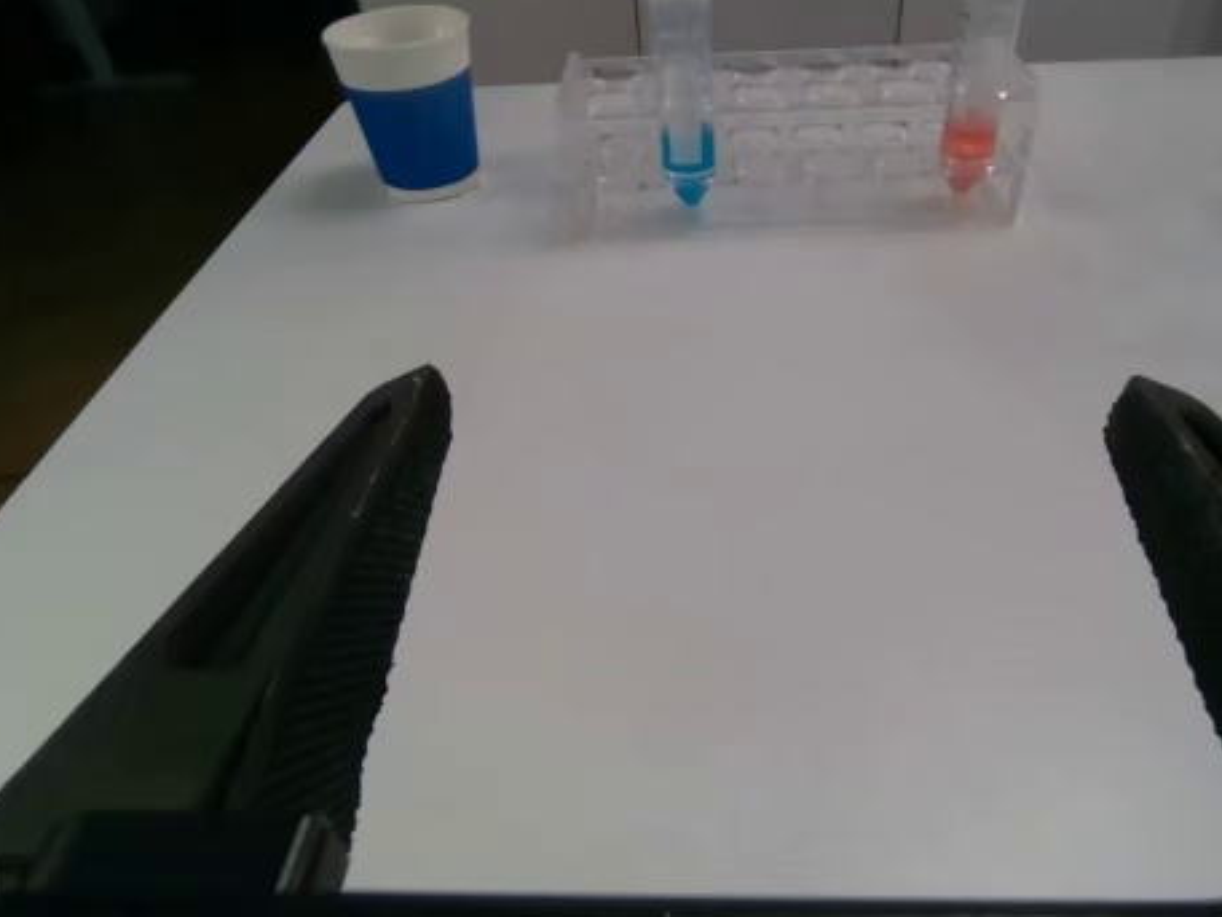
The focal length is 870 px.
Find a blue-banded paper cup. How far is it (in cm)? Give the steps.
Position in the image: (400, 46)
Edges: (393, 9), (408, 199)
Apparent span = sqrt((408 - 393)^2 + (199 - 9)^2) = 191 px
True span: about 10.5 cm
Distance = focal length * true span / apparent span = 870 * 10.5 / 191 = 47.8 cm
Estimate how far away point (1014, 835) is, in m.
0.22
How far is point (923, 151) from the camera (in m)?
0.44
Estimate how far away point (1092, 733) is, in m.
0.24
